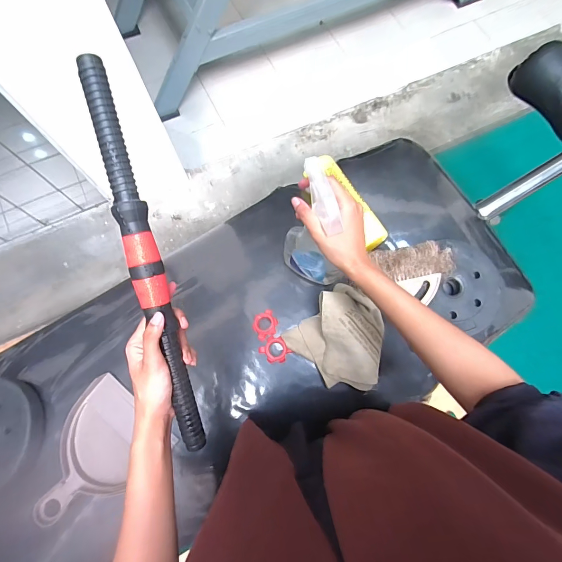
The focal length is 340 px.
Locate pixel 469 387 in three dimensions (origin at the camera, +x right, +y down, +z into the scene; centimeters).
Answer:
(18.5, 10.4, 33.7)

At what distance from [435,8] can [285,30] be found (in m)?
0.825

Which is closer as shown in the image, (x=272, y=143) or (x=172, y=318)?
(x=172, y=318)

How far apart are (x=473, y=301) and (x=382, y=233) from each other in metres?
0.196

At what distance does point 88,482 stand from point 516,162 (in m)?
1.273

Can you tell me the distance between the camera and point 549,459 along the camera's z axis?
239 mm

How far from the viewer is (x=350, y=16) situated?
1895mm

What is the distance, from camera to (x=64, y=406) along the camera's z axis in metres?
0.576

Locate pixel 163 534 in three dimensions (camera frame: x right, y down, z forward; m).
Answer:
(-0.106, 0.229, 0.310)

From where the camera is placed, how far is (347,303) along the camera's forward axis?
20.53 inches

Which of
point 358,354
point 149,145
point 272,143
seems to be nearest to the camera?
point 358,354

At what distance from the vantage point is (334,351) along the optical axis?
0.530 m

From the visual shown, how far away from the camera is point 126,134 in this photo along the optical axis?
1.172 meters

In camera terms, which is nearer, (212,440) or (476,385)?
(476,385)

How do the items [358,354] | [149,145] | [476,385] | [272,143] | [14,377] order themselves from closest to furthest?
1. [476,385]
2. [358,354]
3. [14,377]
4. [149,145]
5. [272,143]

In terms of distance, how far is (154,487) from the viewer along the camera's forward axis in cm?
32.0

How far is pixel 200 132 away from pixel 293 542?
1878 mm

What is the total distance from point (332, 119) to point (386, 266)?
1084mm

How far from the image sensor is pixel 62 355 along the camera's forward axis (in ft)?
2.002

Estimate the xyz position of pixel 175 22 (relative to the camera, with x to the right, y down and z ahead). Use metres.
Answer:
(-0.599, -1.465, 1.945)

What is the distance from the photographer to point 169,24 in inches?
76.27

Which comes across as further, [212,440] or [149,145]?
[149,145]

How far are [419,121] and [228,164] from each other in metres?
0.804
